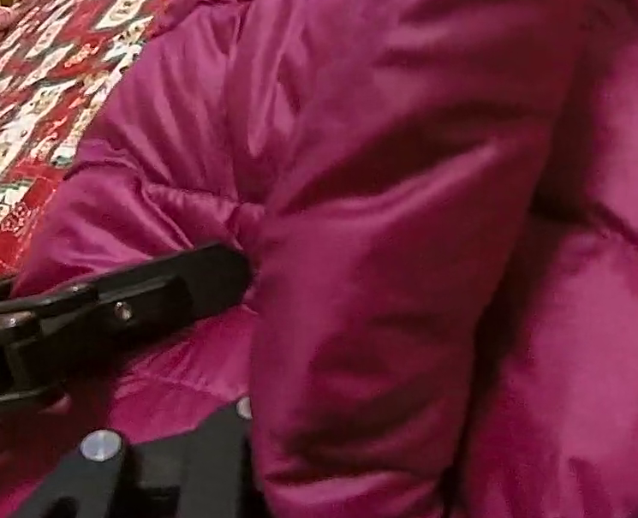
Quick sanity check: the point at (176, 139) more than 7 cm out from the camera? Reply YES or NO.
YES
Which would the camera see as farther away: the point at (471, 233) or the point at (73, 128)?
the point at (73, 128)
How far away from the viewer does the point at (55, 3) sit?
84.6 cm
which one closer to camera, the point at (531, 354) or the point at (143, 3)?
the point at (531, 354)
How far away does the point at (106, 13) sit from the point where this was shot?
58.3 cm
